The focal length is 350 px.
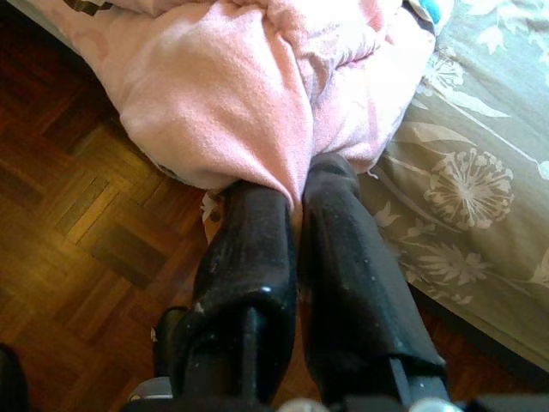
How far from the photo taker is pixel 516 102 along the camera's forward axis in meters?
0.351

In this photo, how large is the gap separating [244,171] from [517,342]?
24.28 inches

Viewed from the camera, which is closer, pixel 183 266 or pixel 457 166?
pixel 457 166

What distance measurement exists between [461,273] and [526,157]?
0.580 ft

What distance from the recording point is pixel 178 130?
0.247 feet

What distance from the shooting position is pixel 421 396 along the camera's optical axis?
6.6cm

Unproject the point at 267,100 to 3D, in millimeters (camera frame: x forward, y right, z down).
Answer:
(74, -1, -22)

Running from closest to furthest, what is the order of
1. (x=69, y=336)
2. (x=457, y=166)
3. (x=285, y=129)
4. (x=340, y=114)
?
(x=285, y=129) < (x=340, y=114) < (x=457, y=166) < (x=69, y=336)

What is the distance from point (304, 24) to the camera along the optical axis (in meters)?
0.086

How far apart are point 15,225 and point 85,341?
0.251 metres

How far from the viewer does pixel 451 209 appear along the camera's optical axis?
363 mm

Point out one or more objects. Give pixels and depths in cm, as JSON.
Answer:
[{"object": "blanket", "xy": [222, 93], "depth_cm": 7.6}]

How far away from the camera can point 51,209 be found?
2.131 ft

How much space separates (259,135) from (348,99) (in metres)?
0.045

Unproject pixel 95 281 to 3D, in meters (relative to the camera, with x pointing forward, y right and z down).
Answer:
(0.640, -0.329, 0.148)

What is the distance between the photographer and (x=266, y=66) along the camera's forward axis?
3.05 inches

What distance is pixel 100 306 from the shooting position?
0.634 m

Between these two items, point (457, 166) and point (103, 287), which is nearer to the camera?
point (457, 166)
